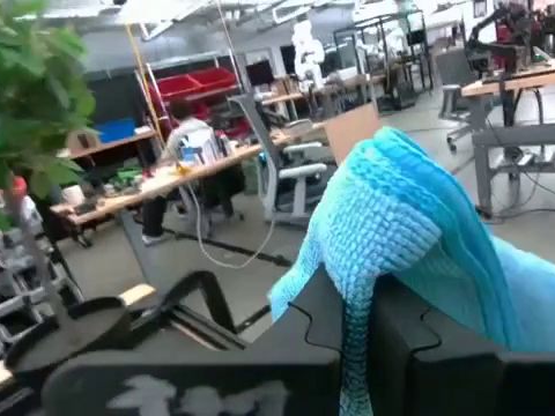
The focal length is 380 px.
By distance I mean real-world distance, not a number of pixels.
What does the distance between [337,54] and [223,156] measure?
315.6 centimetres

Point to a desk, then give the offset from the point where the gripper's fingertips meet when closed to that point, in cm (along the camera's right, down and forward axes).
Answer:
(121, 202), offset (-84.4, -4.7, 196.7)

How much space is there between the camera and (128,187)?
2.27m

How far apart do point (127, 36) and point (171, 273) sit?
274.1cm

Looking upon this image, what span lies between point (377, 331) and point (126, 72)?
4.60 meters

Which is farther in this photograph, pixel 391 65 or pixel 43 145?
pixel 391 65

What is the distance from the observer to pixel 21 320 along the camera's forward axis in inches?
74.50

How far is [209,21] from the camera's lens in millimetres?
4477

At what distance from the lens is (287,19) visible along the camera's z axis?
4648 mm

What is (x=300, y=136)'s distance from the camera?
2.64 metres

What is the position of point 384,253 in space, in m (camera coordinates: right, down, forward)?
(0.024, 0.010, 0.083)

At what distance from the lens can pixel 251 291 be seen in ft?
7.93

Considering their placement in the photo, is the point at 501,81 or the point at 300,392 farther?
the point at 501,81

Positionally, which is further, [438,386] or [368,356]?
[368,356]

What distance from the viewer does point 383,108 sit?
214.25 inches

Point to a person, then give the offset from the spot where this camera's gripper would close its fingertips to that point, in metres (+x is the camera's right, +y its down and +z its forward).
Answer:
(175, 146), offset (-0.661, -0.410, 2.331)

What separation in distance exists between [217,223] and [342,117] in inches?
64.36

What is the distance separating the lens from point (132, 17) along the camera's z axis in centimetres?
416.5

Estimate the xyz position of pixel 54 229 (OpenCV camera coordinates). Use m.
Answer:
(-1.229, 0.119, 2.180)
